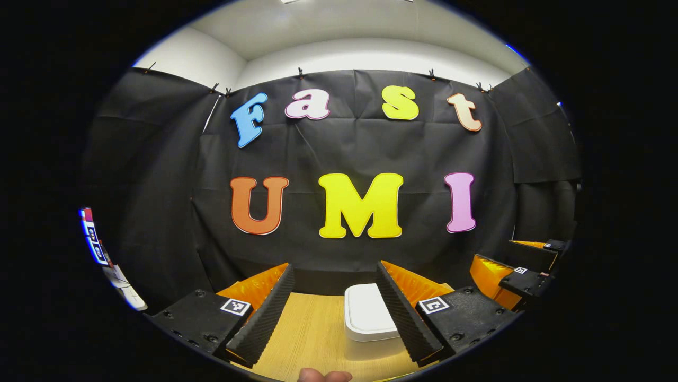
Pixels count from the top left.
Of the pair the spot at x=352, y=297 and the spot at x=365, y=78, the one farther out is the spot at x=365, y=78.
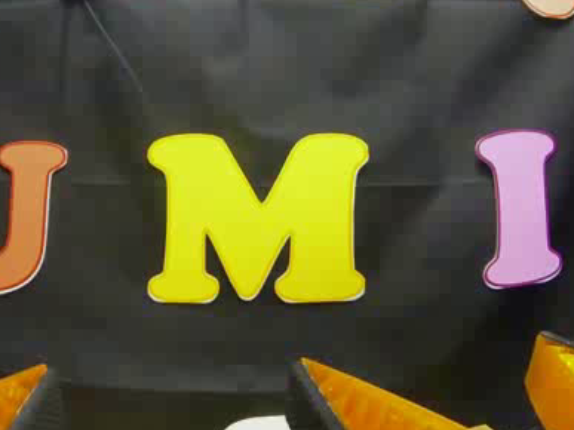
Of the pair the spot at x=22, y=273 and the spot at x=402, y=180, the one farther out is the spot at x=402, y=180.
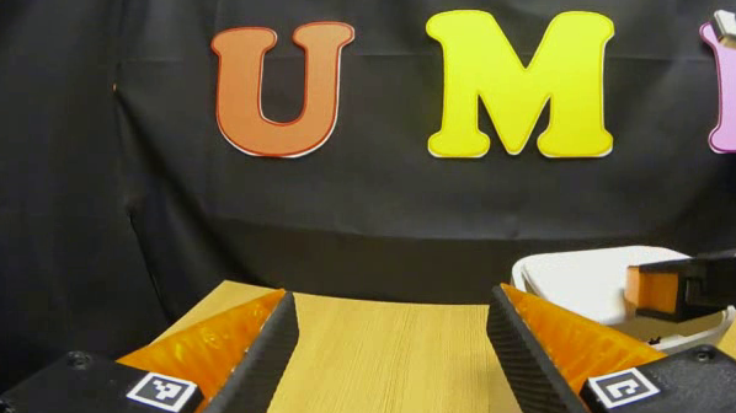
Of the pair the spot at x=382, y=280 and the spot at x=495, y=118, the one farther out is the spot at x=382, y=280.
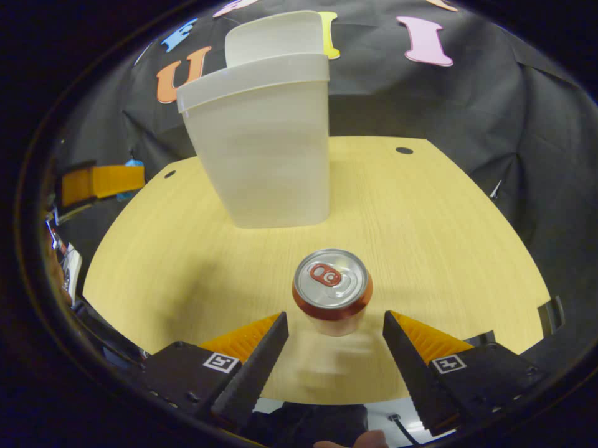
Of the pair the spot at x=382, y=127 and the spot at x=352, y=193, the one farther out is the spot at x=382, y=127.
